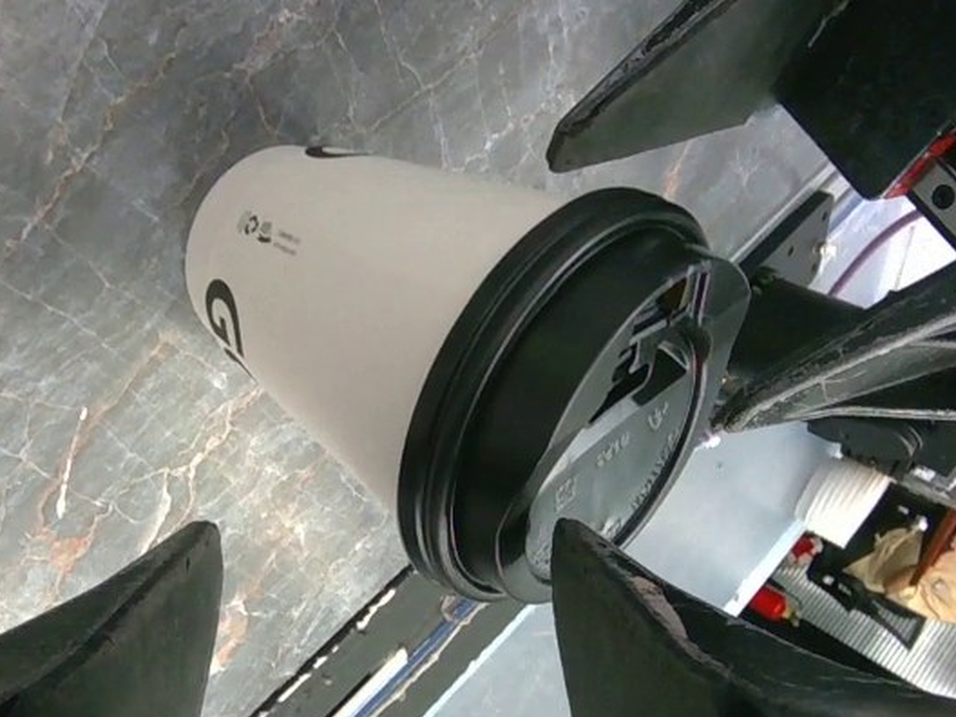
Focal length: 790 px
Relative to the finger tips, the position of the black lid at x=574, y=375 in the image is higher.
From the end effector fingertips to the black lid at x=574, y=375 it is 4.8 cm.
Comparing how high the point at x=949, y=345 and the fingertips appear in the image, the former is higher.
